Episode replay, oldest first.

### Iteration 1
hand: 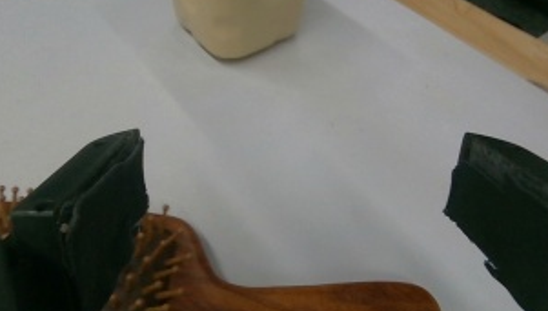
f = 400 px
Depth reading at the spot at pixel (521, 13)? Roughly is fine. 151 cm.
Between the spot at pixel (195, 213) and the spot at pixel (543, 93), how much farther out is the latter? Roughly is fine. 9 cm.
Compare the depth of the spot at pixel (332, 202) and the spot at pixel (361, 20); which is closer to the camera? The spot at pixel (332, 202).
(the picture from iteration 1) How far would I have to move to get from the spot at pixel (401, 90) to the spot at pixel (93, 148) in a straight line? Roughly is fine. 25 cm.
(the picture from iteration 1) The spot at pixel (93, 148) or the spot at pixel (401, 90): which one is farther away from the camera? The spot at pixel (401, 90).

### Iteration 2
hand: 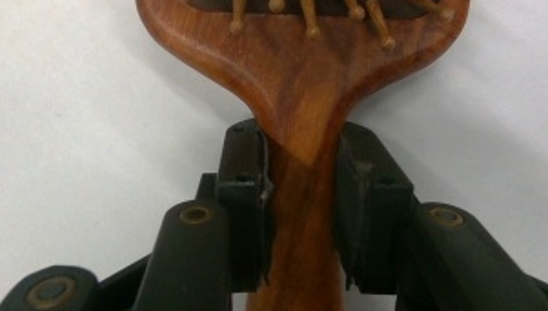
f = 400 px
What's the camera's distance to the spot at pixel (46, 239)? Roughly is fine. 11 cm.

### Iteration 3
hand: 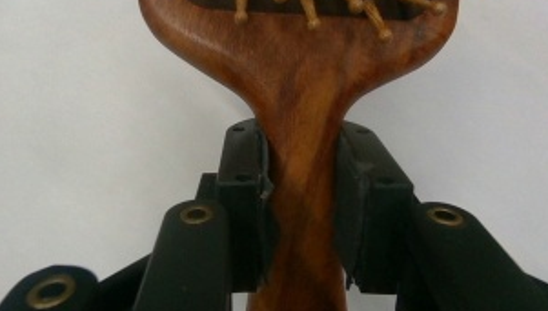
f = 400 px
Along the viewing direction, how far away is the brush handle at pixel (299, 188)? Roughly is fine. 8 cm.
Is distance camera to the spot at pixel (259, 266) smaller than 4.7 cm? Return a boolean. False
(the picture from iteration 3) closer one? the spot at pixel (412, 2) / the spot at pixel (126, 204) The spot at pixel (412, 2).
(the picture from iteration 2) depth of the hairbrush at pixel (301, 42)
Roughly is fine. 8 cm.
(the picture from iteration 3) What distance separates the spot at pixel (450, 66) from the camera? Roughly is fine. 24 cm.
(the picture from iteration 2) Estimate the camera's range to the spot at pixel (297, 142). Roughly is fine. 8 cm.
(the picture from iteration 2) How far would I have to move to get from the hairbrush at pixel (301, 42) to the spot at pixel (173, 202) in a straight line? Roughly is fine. 6 cm.
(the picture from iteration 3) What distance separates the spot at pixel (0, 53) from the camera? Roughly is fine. 22 cm.
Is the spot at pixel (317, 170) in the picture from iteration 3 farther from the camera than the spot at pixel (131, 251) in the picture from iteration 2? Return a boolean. False
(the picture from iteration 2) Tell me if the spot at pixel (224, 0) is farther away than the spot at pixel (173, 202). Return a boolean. False
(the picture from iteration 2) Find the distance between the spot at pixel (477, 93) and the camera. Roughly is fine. 11 cm.
